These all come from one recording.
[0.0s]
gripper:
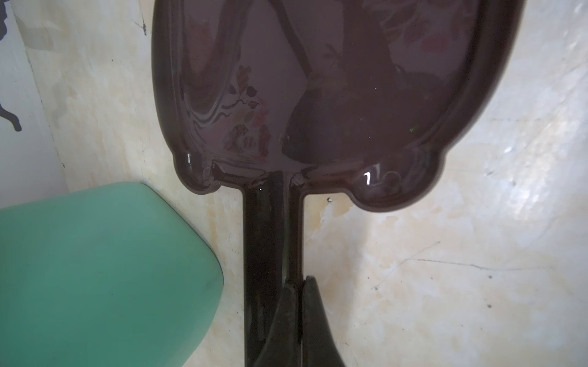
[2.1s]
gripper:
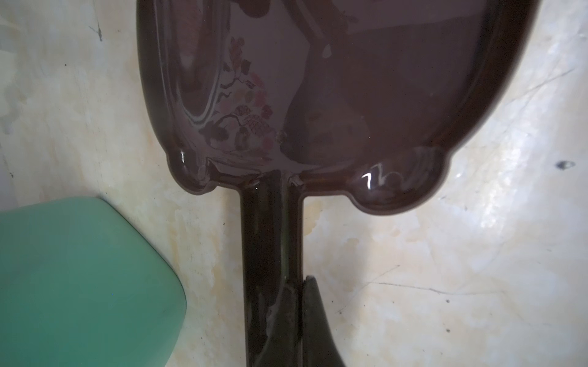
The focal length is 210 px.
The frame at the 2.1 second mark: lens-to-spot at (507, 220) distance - 91 millimetres
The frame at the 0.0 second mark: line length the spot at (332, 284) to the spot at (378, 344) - 52 millimetres
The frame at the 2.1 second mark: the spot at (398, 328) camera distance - 124 millimetres
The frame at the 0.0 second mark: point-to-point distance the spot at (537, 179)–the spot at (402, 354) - 134 millimetres
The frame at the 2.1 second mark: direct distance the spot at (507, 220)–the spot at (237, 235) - 156 millimetres
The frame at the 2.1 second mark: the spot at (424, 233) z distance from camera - 106 millimetres
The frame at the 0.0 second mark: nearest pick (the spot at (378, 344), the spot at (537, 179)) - The spot at (537, 179)
